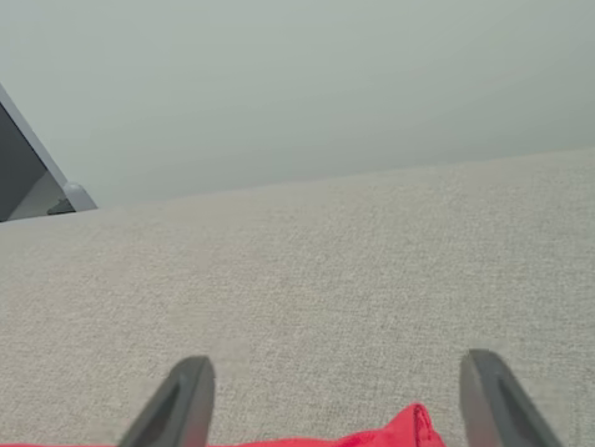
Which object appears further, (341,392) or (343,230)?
(343,230)

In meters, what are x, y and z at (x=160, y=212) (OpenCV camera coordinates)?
(-0.113, -0.008, 0.521)

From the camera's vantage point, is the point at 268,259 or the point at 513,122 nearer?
the point at 268,259

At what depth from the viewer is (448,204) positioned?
38.7cm

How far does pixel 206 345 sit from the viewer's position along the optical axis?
35.1 cm

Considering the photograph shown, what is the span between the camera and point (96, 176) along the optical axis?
3.027 feet

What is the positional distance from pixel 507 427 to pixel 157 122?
77.5 cm

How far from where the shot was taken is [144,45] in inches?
29.27

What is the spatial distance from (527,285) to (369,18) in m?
0.41

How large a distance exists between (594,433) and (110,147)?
768mm

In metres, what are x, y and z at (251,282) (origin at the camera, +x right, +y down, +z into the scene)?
(-0.029, 0.038, 0.387)

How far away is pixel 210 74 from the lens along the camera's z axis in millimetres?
741

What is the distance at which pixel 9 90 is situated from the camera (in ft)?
2.81

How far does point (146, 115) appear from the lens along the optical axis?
2.674ft

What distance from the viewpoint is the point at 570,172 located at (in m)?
0.37

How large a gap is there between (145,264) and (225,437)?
0.20 m

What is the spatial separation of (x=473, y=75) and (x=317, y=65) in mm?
169

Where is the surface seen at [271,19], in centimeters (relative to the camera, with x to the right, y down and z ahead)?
(-2.7, -21.6, 67.2)

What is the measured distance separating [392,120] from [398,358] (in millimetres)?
453

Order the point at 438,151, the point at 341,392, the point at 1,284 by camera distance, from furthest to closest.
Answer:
1. the point at 438,151
2. the point at 1,284
3. the point at 341,392

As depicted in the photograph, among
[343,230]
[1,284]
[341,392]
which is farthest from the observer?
[1,284]

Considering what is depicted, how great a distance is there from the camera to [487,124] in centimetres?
66.2
